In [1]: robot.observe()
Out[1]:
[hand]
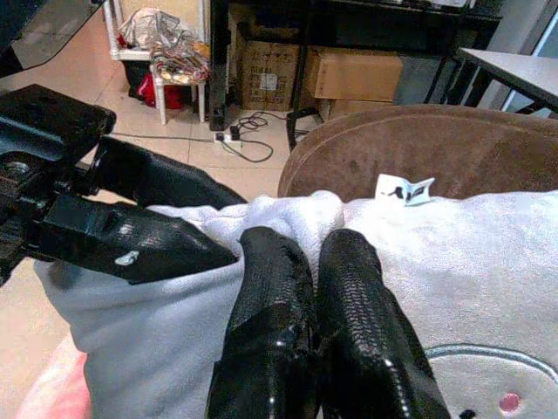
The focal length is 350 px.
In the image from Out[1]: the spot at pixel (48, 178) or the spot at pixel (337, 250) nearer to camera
spot at pixel (337, 250)

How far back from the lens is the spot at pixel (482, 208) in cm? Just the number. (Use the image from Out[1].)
12

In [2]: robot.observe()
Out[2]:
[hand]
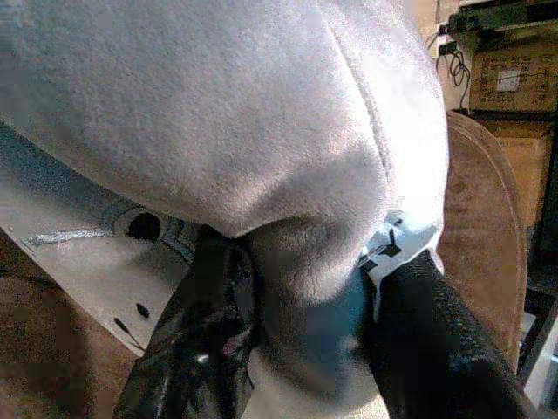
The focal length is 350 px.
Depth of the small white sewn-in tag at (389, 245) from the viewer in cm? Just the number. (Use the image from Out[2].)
7

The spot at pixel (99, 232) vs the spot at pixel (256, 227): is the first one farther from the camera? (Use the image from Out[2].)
yes

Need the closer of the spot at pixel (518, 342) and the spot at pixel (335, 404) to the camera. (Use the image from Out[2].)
spot at pixel (335, 404)

